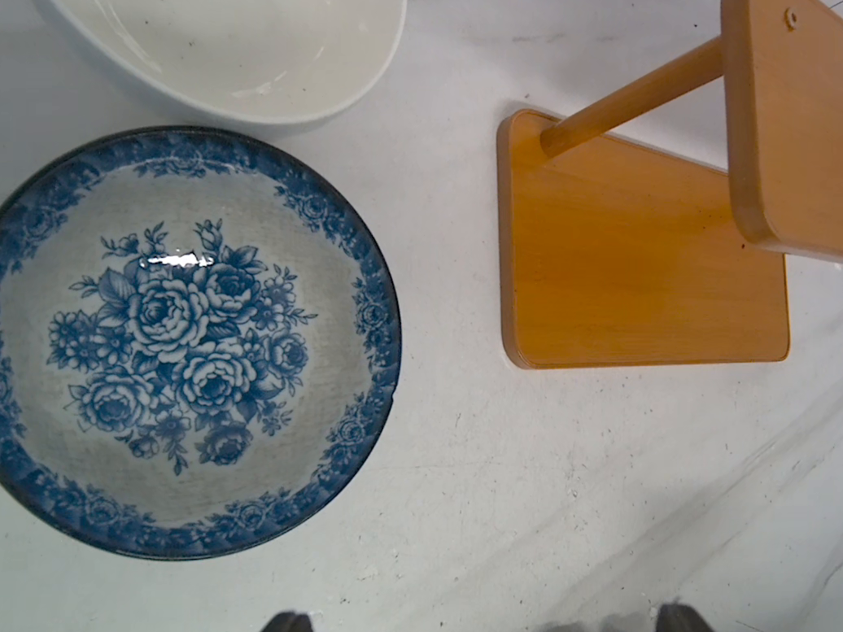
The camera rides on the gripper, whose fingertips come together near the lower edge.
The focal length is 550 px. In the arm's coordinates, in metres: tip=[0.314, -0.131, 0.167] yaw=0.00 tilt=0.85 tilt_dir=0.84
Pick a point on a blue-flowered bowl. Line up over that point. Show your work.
Blue-flowered bowl: at (172, 339)
Spot straight below the gripper: (279, 523)
Error right in the image ≈ -0.026 m
Error up in the image ≈ 0.057 m
Image right, in the arm's axes = (cos(yaw), sin(yaw)) = (cos(0.00), sin(0.00)) = (1.000, 0.000)
Image up, in the arm's axes = (-sin(yaw), cos(yaw)) = (0.000, 1.000)
Move = error right · image right + error up · image up = -0.026 · (1.000, 0.000) + 0.057 · (0.000, 1.000) = (-0.026, 0.057) m
Goal = tip + move = (0.314, -0.131) + (-0.026, 0.057) = (0.288, -0.074) m
Length of the move = √((-0.026)² + 0.057²) = 0.063 m
Lined up to begin with (within 0.02 m)? 0.063 ≥ 0.02, so no
